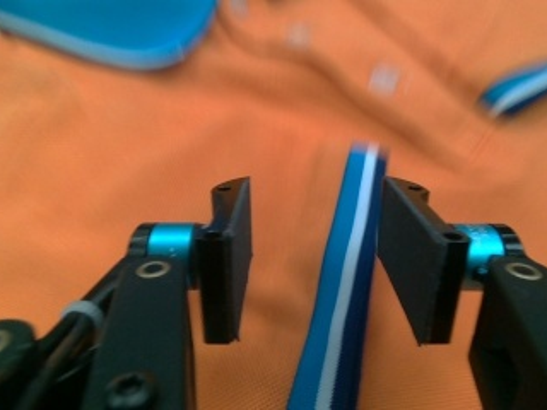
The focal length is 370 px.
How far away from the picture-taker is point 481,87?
16.8 cm

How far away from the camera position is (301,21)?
7.96 inches

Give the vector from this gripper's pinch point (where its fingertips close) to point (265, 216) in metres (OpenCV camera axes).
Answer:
(-0.016, -0.002, 0.028)

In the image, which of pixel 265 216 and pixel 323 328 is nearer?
pixel 323 328

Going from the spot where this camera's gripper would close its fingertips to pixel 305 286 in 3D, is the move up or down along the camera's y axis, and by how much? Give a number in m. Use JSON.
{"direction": "down", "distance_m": 0.021}

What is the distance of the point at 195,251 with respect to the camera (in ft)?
0.27

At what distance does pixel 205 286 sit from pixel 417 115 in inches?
4.84

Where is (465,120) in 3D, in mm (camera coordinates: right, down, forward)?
(84, -37, 159)

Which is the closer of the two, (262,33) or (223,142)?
(223,142)

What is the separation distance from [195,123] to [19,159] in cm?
7.6

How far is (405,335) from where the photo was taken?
0.12 m

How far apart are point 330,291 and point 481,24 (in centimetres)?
17.6

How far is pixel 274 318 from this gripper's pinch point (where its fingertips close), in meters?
0.03

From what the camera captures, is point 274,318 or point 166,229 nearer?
point 166,229

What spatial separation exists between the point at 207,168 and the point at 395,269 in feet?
0.29

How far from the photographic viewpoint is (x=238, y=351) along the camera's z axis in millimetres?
115

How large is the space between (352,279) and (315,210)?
4.0cm

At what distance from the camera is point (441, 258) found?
73 millimetres

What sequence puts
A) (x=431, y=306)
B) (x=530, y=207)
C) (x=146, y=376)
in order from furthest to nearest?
(x=530, y=207) > (x=431, y=306) > (x=146, y=376)

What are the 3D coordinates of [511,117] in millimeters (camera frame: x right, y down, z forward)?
(107, -40, 163)

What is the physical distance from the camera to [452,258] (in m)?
0.07

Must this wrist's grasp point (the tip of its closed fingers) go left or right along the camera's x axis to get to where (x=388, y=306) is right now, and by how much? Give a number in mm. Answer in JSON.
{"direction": "right", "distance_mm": 22}

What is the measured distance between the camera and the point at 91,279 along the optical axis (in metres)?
0.13

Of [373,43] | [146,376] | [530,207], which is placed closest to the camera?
[146,376]

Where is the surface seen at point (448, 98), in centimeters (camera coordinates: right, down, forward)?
(8.0, -4.9, 16.6)

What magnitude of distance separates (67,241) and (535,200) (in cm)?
17.9

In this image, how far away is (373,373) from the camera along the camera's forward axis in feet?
0.36
